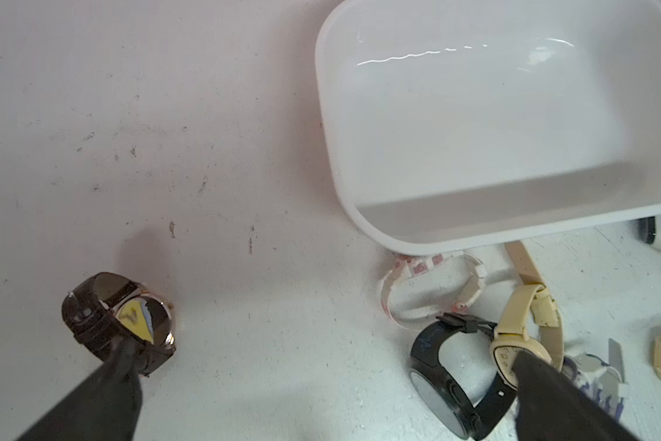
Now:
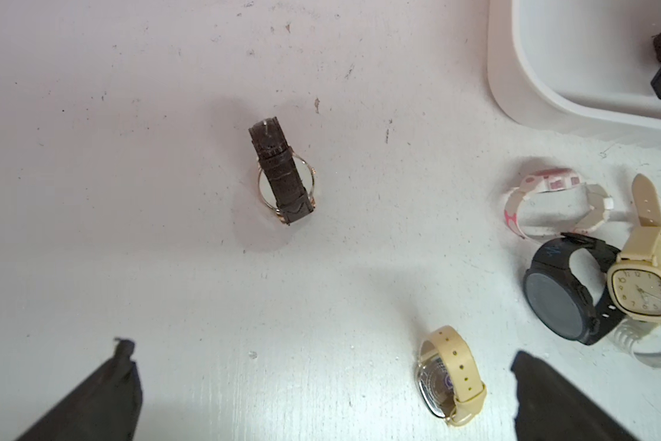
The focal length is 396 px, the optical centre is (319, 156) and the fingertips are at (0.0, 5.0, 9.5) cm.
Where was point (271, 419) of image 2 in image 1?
out of view
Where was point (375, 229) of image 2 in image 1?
[249, 354]
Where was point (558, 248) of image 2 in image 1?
[430, 340]
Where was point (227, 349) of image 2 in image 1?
out of view
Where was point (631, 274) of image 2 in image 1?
[509, 350]
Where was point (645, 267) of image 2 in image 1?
[518, 342]
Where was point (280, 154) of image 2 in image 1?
[97, 322]
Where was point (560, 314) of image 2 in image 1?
[443, 414]
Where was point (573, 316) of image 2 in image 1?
[451, 419]
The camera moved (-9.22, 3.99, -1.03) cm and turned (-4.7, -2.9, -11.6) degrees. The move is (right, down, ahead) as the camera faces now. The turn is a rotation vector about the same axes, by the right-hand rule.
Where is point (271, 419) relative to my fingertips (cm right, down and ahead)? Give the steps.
Same point in image 1: out of view, so can't triangulate
Depth by eye ~ 25.0 cm
Right of the camera ~ -3.1 cm
Down from the camera ~ 15.6 cm
Offset = (right, down, depth) - fingertips = (-3.1, 15.6, 25.0) - (0.0, 5.0, 9.5) = (-3.1, 10.6, 15.5) cm
Is that point where the fingertips would close? no
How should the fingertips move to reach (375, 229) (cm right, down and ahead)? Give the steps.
Same point in image 1: (249, 354)
Lens distortion: small
Without the rotation = (249, 354) rotated by (4.7, 2.9, 11.6) degrees = (238, 298)
Shift in x = 238 - 375 = -137 px
Pixels from centre = 238 - 319 = -81 px
Depth = (focal length * move right - pixels from centre * move ahead) / shift = (396 * (-9.22) - (-81) * (-1.03)) / (-137) = (-3651.12 - 83.43) / (-137) = -3734.55 / (-137) = 27.3 cm
Right of the camera ~ 3.8 cm
Down from the camera ~ 4.7 cm
Offset = (right, down, depth) - fingertips = (3.8, 4.7, 27.3) - (0.0, 5.0, 9.5) = (3.8, -0.3, 17.8) cm
Is that point where the fingertips would close? no
